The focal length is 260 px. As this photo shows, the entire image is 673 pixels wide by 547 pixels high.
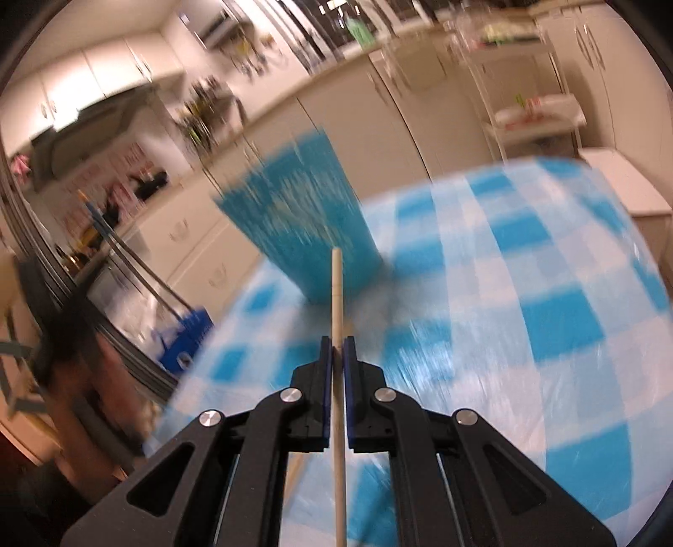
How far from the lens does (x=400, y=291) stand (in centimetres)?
24.2

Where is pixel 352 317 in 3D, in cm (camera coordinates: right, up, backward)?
(1.3, -3.4, -25.1)

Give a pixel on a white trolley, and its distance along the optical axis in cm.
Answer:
(533,132), 55.8 cm

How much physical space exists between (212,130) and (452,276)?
2032 mm

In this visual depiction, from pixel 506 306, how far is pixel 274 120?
49.69 inches

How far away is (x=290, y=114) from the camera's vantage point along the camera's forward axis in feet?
3.303

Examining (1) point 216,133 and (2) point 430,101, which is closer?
(2) point 430,101

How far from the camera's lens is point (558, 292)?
143 mm

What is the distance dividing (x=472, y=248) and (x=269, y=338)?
0.799 ft

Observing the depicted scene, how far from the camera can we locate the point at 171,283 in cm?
108.8

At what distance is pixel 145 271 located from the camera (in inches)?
30.84

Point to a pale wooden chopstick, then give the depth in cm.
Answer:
(337, 290), 15.4 cm

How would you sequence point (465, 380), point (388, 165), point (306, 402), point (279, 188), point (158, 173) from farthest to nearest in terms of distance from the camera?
point (158, 173) → point (388, 165) → point (279, 188) → point (465, 380) → point (306, 402)

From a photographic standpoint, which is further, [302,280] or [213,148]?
[213,148]

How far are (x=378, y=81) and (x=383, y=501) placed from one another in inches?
46.31

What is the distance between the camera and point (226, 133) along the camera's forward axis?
5.066 ft

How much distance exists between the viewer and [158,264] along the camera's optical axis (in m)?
1.040

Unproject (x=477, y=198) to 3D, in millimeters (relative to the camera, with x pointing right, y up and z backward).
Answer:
(175, 105, -281)

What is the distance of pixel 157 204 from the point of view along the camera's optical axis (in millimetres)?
1049
